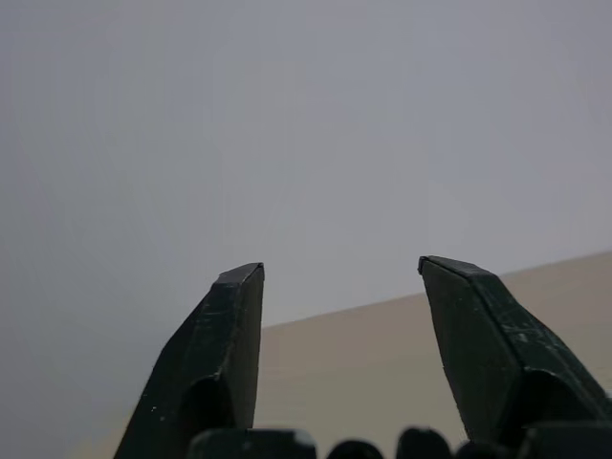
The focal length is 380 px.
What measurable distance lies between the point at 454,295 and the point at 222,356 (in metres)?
0.05

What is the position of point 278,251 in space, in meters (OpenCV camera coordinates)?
(-0.047, 0.034, 0.637)

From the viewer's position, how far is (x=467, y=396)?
0.249 feet

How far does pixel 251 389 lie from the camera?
7.5cm

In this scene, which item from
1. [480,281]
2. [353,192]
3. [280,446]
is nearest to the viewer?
[280,446]

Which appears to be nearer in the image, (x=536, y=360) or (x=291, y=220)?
(x=536, y=360)

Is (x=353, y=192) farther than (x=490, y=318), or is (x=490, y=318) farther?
(x=353, y=192)

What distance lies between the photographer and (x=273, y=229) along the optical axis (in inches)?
24.80

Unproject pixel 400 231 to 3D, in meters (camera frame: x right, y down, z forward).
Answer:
(0.148, 0.000, 0.601)

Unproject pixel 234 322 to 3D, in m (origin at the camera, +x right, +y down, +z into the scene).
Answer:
(-0.013, 0.016, 0.067)

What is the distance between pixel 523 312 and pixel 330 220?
0.55 metres

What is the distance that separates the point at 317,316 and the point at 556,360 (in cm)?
59.0

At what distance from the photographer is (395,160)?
0.58 metres

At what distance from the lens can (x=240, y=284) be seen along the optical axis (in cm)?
7.7

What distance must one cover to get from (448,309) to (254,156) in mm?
547

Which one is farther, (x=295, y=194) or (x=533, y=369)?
(x=295, y=194)

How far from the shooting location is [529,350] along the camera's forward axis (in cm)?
6.2

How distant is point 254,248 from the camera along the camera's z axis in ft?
2.10

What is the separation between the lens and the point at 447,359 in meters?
0.09

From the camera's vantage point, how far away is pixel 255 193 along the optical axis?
2.027 feet

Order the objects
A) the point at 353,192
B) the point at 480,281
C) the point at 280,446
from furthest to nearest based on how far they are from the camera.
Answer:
the point at 353,192, the point at 480,281, the point at 280,446
